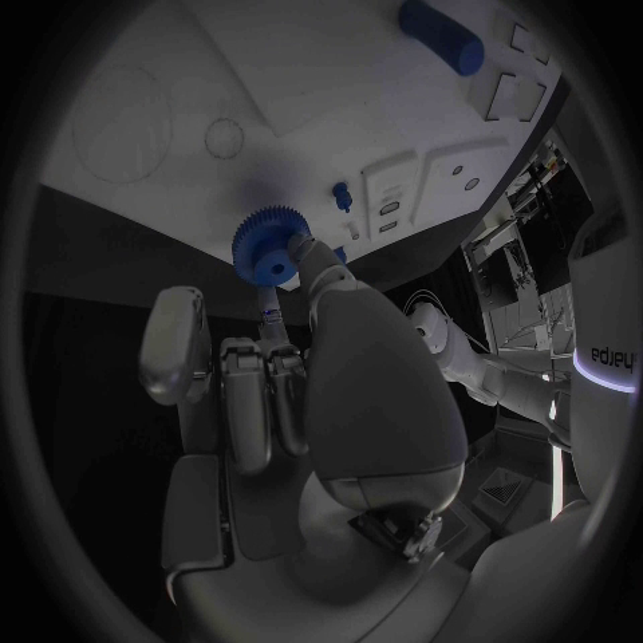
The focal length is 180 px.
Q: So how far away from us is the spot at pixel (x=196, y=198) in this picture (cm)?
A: 10.1 centimetres
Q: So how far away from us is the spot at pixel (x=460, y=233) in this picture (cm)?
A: 31.5 centimetres
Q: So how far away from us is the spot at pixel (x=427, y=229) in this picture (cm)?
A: 26.3 centimetres
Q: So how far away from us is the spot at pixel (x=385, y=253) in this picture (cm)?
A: 31.5 centimetres
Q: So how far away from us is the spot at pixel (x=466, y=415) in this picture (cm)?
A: 96.1 centimetres
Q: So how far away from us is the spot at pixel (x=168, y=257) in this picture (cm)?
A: 13.7 centimetres
